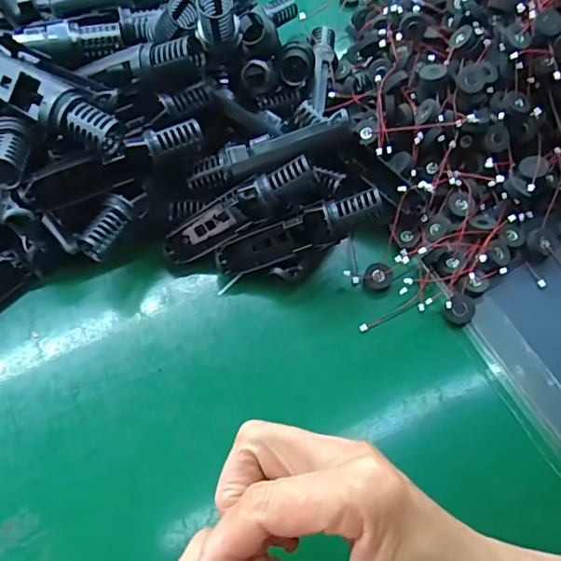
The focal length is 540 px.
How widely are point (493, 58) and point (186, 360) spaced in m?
0.337

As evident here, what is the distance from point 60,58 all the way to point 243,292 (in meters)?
0.220

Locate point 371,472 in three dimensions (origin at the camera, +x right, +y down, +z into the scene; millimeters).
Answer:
(34, 72, 203)

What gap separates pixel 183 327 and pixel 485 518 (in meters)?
0.233

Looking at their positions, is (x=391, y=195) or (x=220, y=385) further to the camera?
(x=391, y=195)

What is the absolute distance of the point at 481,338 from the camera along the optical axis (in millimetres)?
385

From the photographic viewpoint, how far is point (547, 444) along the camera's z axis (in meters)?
0.351

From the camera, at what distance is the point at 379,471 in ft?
0.667

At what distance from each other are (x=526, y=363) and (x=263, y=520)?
25.1 cm

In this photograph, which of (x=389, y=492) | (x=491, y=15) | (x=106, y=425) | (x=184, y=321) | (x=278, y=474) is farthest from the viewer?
(x=491, y=15)

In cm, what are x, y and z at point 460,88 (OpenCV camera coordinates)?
(14.2, -15.1, 42.6)

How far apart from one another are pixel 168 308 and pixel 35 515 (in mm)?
152

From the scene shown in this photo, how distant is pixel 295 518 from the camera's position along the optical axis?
7.83 inches

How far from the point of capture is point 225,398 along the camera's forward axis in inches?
14.08

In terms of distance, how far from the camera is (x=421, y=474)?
35.1cm

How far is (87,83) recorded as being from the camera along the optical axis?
38.8 cm

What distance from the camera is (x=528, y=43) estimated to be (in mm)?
415

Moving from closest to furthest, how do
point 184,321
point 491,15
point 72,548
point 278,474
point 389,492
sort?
point 389,492
point 278,474
point 72,548
point 184,321
point 491,15

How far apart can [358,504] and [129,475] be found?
7.27 inches

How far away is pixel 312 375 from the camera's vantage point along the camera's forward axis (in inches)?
14.63

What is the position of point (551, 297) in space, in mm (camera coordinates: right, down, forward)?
(206, 13, 410)

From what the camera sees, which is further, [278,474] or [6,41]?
[6,41]
